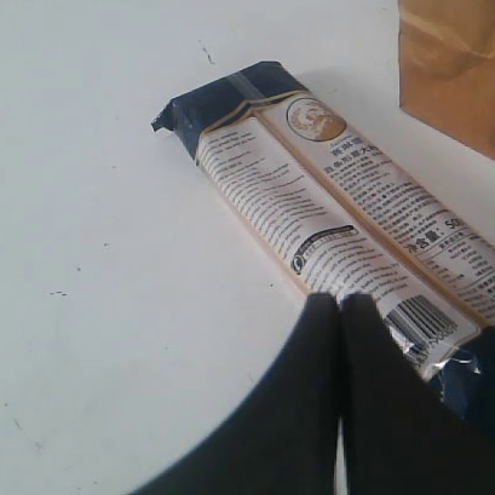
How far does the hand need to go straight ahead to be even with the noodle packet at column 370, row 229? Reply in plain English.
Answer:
The forward offset of the noodle packet at column 370, row 229 from the gripper's fingertips along the approach axis is 5.7 inches.
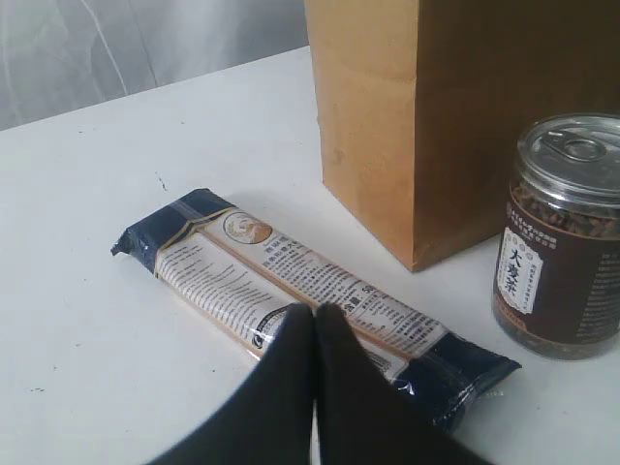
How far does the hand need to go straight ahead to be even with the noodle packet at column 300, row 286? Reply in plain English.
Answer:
The forward offset of the noodle packet at column 300, row 286 from the gripper's fingertips along the approach axis is 6.7 inches.
